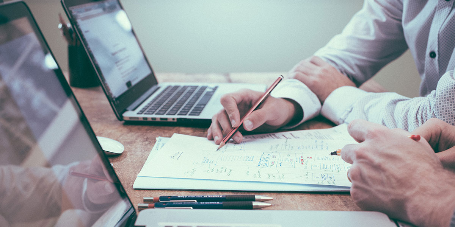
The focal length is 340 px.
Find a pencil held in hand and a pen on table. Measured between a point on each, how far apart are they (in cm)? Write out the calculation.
Pencil held in hand: at (250, 111), depth ≈ 48.6 cm
Pen on table: at (206, 206), depth ≈ 33.9 cm
Gap across the image ≈ 10.8 cm
Depth gap = 48.6 − 33.9 = 14.7 cm
Total distance = √(gap across the image² + depth gap²) = √(10.8² + 14.7²) = 18.2 cm
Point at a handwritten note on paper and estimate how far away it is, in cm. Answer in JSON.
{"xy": [250, 161], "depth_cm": 41.6}
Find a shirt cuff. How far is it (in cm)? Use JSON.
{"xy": [298, 98], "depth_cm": 55.3}
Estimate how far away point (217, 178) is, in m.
0.39
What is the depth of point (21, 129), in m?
0.27
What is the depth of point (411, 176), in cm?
32.8
